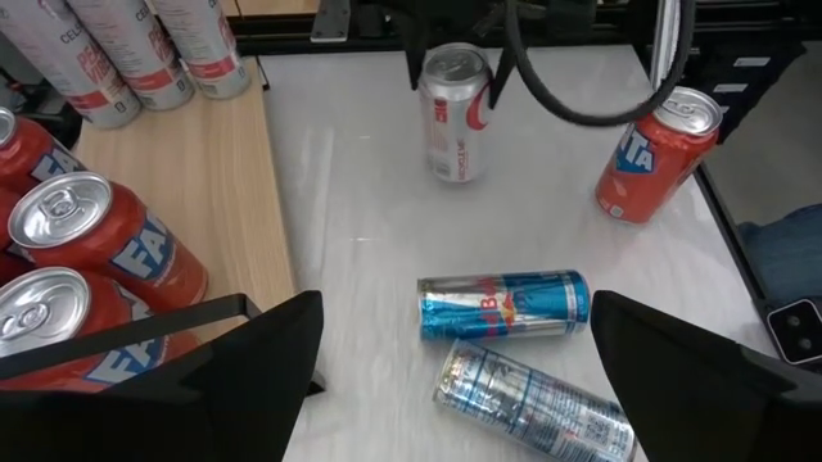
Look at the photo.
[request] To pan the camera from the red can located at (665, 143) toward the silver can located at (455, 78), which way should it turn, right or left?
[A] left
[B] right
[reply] [A] left
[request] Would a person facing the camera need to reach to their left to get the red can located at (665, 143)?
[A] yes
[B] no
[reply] [A] yes
